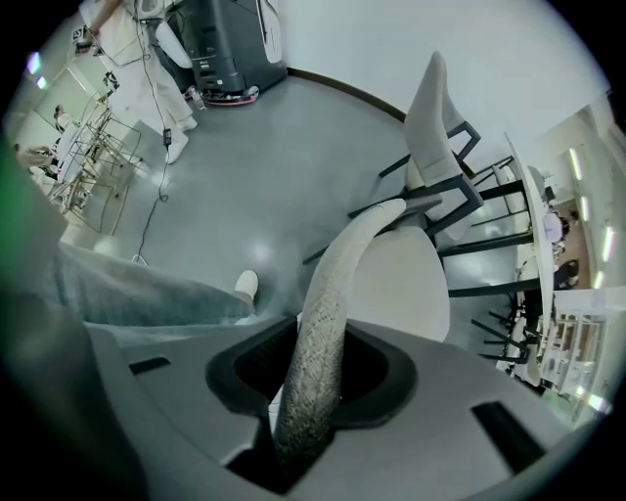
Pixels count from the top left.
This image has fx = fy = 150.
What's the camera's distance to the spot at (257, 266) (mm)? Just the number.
736

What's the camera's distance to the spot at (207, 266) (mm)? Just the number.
692

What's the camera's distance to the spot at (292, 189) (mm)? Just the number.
816

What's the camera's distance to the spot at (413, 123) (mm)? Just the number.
326

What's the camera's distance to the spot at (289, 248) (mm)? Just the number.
773

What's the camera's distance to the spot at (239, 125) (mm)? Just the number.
815

